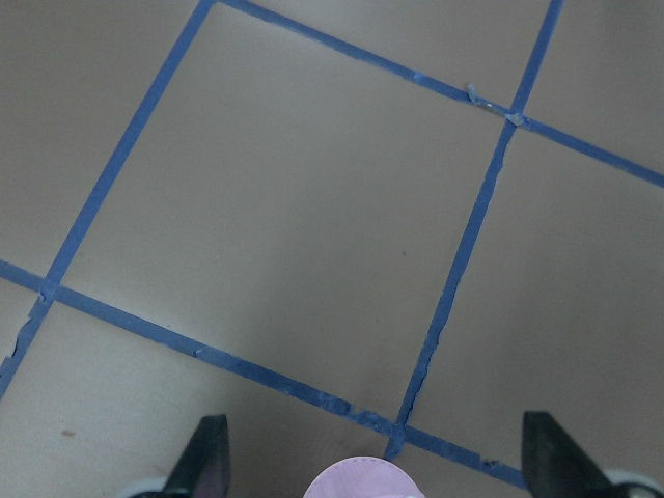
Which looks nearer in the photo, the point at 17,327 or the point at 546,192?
the point at 17,327

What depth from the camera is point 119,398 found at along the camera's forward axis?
299 millimetres

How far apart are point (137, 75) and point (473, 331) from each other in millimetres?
296

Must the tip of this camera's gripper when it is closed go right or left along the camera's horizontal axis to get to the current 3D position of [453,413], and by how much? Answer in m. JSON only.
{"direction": "right", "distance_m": 0.065}

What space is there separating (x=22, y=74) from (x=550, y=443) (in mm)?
389

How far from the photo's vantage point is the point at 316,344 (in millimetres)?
314

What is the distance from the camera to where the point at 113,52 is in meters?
0.345

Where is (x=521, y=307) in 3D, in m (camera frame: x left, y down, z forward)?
(-0.128, 0.039, 0.330)

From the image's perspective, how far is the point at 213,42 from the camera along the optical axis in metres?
0.353

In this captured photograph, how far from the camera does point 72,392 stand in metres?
0.297

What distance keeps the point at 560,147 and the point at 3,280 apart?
39.5cm

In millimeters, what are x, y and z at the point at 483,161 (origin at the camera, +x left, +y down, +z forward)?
(-108, -65, 350)

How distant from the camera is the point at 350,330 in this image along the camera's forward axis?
0.318 meters

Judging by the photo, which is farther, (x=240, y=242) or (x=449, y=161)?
(x=449, y=161)

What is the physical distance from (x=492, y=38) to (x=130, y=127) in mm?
277

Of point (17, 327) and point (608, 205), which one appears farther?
point (608, 205)

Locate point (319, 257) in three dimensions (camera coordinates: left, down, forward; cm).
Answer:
(1.1, 0.5, 32.6)

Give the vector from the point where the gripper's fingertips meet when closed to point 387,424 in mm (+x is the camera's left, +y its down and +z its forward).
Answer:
(-21, 54, 147)

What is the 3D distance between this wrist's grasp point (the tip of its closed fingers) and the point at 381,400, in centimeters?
15.6

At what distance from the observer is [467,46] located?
36.8cm

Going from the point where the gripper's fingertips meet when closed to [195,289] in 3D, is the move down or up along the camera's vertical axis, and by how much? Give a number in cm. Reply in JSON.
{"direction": "up", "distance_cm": 3.2}

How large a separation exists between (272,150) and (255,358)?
5.63 inches

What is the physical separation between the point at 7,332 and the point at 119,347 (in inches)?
2.76

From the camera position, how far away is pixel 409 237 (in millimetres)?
334

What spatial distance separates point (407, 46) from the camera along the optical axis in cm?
36.4
